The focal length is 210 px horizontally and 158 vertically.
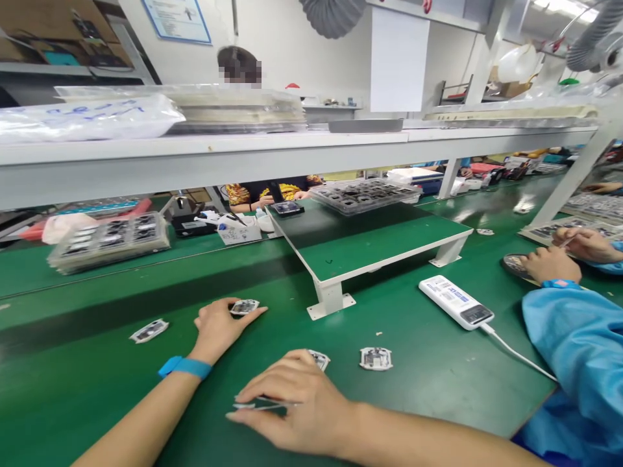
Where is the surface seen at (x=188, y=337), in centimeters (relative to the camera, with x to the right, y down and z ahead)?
(-23.5, 27.1, 46.5)

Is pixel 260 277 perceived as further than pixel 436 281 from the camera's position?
Yes

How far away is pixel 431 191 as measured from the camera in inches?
39.74

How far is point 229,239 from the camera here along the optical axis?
0.751 metres

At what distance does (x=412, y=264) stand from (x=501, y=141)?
0.404 meters

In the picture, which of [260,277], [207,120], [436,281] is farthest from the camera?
[260,277]

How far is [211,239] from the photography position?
82.7 centimetres

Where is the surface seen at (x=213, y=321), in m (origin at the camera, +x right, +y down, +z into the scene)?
(-0.167, 0.207, 0.408)

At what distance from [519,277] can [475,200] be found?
957mm

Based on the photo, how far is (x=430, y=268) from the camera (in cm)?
51.1

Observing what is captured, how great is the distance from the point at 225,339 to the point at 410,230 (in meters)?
0.455

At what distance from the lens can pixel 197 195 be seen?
309.9cm

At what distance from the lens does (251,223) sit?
28.19 inches

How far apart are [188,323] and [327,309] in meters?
0.292

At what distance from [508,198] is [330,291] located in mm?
1844

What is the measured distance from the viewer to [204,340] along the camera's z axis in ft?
1.264

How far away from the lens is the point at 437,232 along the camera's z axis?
0.437 m

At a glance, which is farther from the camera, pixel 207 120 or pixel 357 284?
pixel 357 284

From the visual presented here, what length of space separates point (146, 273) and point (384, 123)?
0.780 m

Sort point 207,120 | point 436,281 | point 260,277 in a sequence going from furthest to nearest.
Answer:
point 260,277 > point 436,281 > point 207,120

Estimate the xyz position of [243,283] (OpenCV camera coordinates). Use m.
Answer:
(-0.167, 0.170, 0.573)

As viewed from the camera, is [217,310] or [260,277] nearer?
[217,310]

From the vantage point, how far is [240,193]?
45.52 inches
